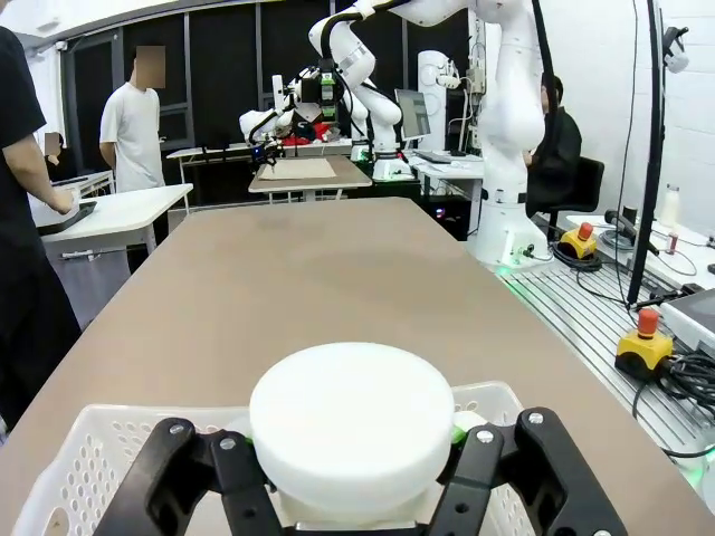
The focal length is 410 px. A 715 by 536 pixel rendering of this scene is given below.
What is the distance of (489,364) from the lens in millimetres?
390

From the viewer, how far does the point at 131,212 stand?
3.586 feet

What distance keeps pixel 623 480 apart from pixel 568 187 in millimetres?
2566

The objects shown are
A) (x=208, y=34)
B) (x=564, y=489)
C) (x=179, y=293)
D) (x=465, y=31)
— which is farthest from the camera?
(x=465, y=31)

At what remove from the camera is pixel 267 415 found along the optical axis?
0.097m

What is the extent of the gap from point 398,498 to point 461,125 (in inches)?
210.07

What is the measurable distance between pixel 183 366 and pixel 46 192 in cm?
84.5

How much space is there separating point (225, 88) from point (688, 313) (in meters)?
4.635

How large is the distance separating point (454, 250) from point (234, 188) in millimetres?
4375

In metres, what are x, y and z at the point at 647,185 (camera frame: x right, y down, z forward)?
(0.524, -0.161, 0.582)

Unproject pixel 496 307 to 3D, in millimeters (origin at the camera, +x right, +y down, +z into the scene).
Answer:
(182, 42, 501)

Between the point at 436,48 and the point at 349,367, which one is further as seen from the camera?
the point at 436,48

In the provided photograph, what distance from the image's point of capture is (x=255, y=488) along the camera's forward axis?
8.8 cm

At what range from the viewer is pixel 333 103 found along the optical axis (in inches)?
29.01

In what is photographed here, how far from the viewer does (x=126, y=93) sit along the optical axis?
2018 mm

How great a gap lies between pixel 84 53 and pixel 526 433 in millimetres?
5441

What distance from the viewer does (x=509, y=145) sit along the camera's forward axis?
2.711ft

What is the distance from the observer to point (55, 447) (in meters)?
0.264

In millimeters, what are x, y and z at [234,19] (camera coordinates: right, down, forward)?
(-1367, -2871, 3761)

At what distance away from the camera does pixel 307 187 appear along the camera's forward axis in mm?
1856

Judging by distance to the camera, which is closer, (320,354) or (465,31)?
(320,354)

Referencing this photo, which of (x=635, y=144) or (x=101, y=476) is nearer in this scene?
(x=101, y=476)

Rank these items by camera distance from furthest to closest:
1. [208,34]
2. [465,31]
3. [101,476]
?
[465,31], [208,34], [101,476]
